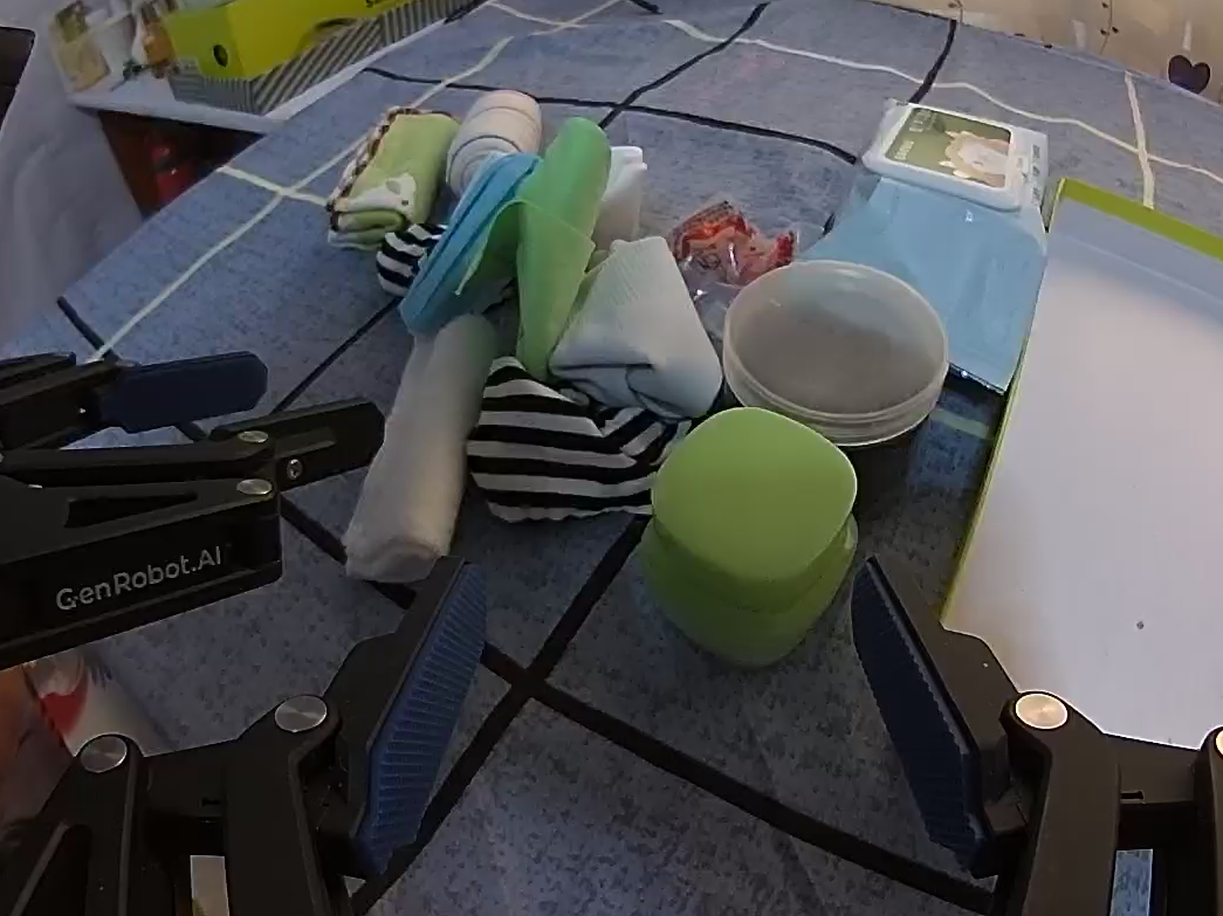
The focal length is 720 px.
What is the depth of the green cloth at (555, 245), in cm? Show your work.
Actual span ~ 3.5 cm
Edges: (493, 221), (590, 259)
Span in the image = sqrt((590 - 493)**2 + (259 - 221)**2) = 104 px
Distance = focal length * actual span / span in the image = 720 * 3.5 / 104 = 24.2 cm
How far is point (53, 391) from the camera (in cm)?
14.2
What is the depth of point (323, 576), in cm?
22.8
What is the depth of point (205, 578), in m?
0.107
